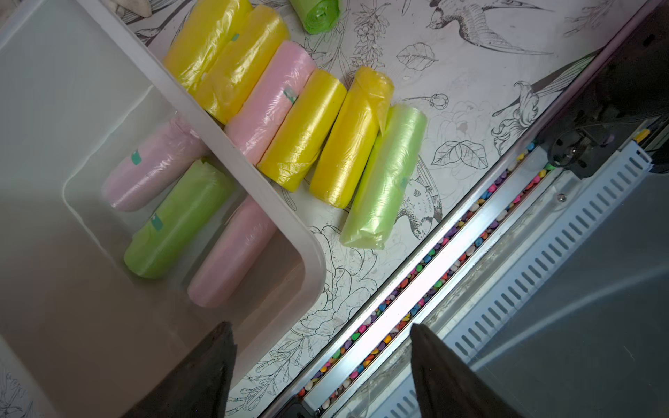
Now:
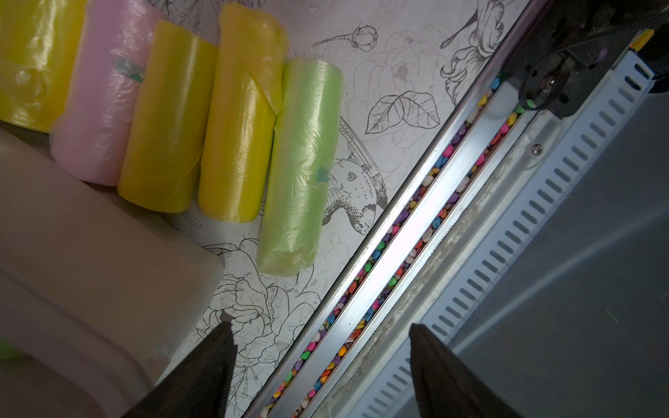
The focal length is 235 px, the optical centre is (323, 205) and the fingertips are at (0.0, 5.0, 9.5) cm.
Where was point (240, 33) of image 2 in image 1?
[369, 84]
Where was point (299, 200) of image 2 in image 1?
[386, 196]
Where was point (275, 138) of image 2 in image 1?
[373, 152]
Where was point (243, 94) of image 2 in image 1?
[360, 120]
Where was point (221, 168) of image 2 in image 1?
[332, 164]
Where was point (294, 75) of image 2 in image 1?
[395, 114]
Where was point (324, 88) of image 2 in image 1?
[415, 125]
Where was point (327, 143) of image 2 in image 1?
[411, 161]
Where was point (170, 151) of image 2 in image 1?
[300, 148]
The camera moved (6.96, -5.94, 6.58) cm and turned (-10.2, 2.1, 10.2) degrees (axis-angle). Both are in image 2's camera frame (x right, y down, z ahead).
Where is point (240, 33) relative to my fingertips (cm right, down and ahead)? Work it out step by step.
Match in image 1: (369, 84)
Lens distortion: small
Without the rotation = (369, 84) rotated by (10.2, -2.1, -10.2) degrees = (337, 20)
Parallax in x = 337 - 240 = 97 px
Pixels from centre = 337 - 323 = 14 px
Depth = (focal length × move right - pixels from centre × move ahead) / parallax = (235 × 6.96 - 14 × 6.58) / 97 = (1635.6 - 92.12) / 97 = 1543.48 / 97 = 15.9 cm
Right of the camera ≈ -5.7 cm
Down from the camera ≈ -10.9 cm
From the fingertips = (right, down, depth) - fingertips = (-5.7, -10.9, 15.9) - (0.0, 5.0, 9.5) = (-5.7, -15.9, 6.4) cm
Between the fingers? no
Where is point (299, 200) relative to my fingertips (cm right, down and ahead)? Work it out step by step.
Match in image 1: (386, 196)
Lens distortion: small
Without the rotation = (386, 196) rotated by (10.2, -2.1, -10.2) degrees = (372, 143)
Parallax in x = 372 - 299 = 73 px
Pixels from centre = 372 - 323 = 49 px
Depth = (focal length × move right - pixels from centre × move ahead) / parallax = (235 × 6.96 - 49 × 6.58) / 73 = (1635.6 - 322.42) / 73 = 1313.18 / 73 = 18.0 cm
Right of the camera = (x - centre x) × depth / focal length = (299 - 323) × 18.0 / 235 = -1.8 cm
Down from the camera = (y - centre y) × depth / focal length = (200 - 205) × 18.0 / 235 = -0.4 cm
From the fingertips = (right, down, depth) - fingertips = (-1.8, -0.4, 18.0) - (0.0, 5.0, 9.5) = (-1.8, -5.4, 8.5) cm
Between the fingers? no
